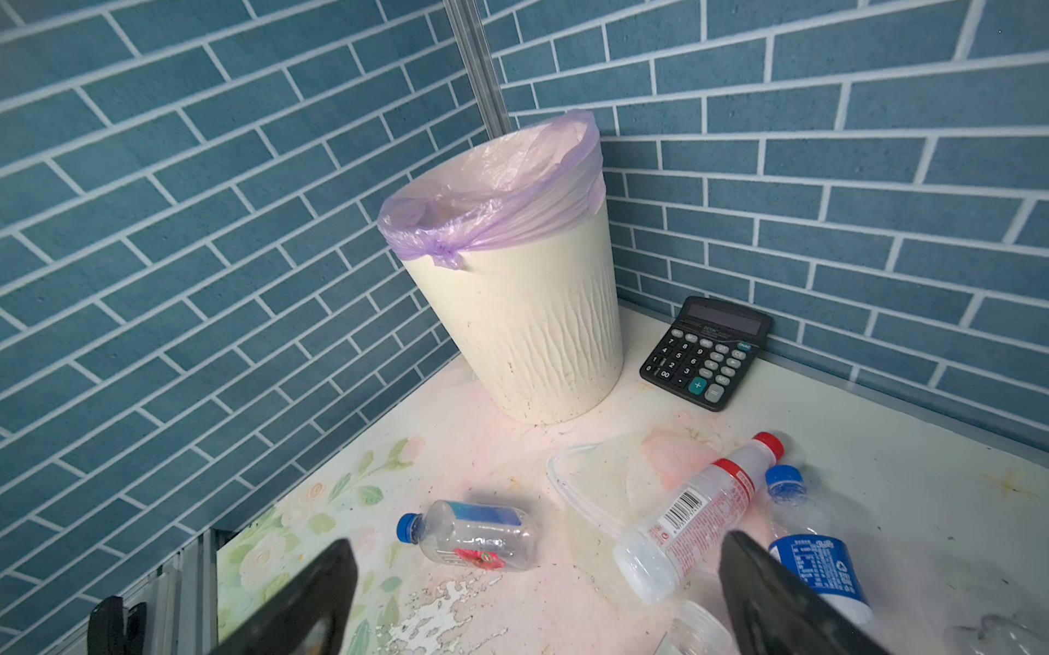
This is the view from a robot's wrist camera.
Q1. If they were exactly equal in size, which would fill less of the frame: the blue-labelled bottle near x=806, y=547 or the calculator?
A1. The calculator.

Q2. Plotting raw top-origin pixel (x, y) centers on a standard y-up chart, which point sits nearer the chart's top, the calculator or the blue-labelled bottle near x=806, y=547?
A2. The blue-labelled bottle.

